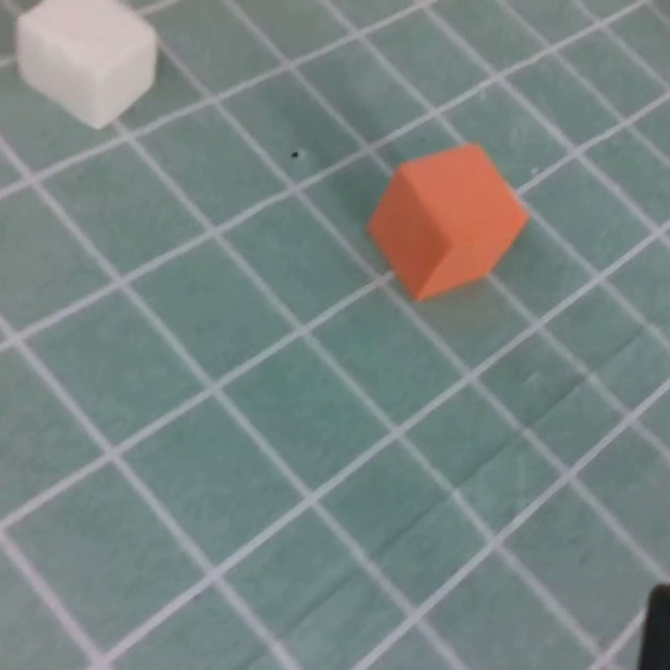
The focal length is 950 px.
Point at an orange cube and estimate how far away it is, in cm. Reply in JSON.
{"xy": [448, 218], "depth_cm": 32.4}
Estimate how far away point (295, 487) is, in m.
0.303
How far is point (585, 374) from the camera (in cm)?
35.8
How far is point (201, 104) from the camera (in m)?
0.366
